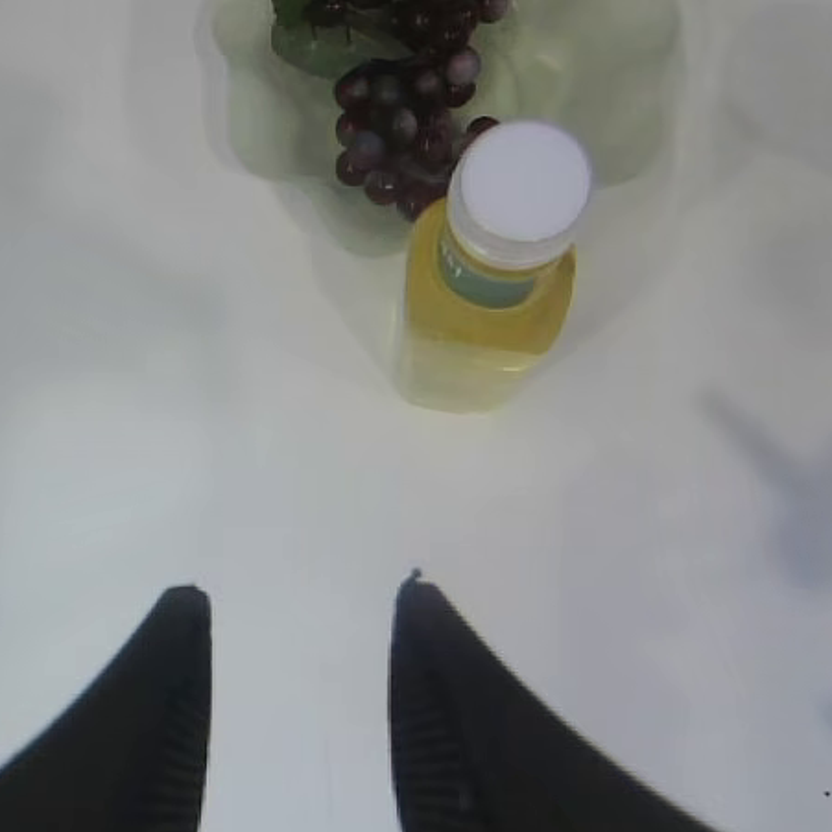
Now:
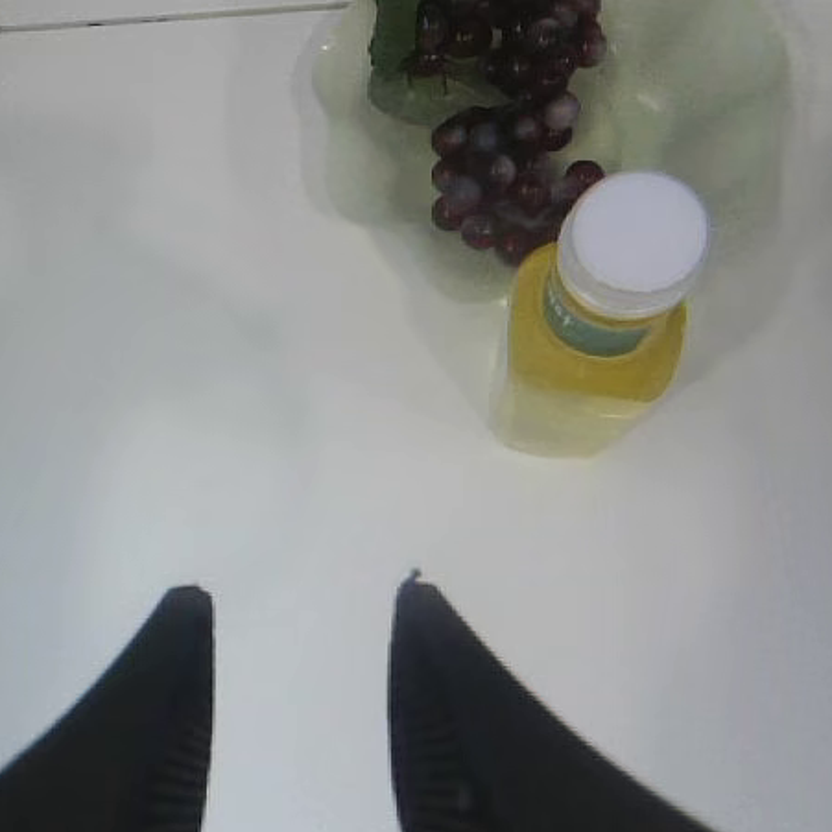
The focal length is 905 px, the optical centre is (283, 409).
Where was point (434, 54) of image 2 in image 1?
[336, 3]
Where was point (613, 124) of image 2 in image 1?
[514, 81]
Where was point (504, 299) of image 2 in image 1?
[402, 253]
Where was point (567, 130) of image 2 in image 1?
[469, 85]
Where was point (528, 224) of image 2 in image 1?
[430, 179]
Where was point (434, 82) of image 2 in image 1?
[337, 32]
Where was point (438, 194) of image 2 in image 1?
[341, 148]
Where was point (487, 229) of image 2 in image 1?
[390, 184]
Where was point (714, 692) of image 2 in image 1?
[603, 636]
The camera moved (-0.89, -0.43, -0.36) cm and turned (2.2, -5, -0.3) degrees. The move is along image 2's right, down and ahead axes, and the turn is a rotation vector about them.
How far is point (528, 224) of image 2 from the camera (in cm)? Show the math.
Same point in image 1: (430, 179)
Lens distortion: small
With the camera's turn undone = (430, 179) rotated by (-2.2, 5, 0.3) degrees = (512, 213)
Parallax in x = 512 - 528 = -16 px
Pixels from centre = 512 - 283 = 229 px
Depth = (focal length * move right - pixels from centre * move ahead) / parallax = (905 * (-0.89) - 229 * (-0.36)) / (-16) = (-805.45 - (-82.44)) / (-16) = -723.01 / (-16) = 45.2 cm
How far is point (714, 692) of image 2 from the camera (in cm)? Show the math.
Same point in image 1: (603, 636)
Lens distortion: small
With the camera's turn undone = (603, 636) rotated by (-2.2, 5, 0.3) degrees = (698, 684)
Parallax in x = 698 - 714 = -16 px
Pixels from centre = 698 - 283 = 415 px
Depth = (focal length * move right - pixels from centre * move ahead) / parallax = (905 * (-0.89) - 415 * (-0.36)) / (-16) = (-805.45 - (-149.4)) / (-16) = -656.05 / (-16) = 41.0 cm
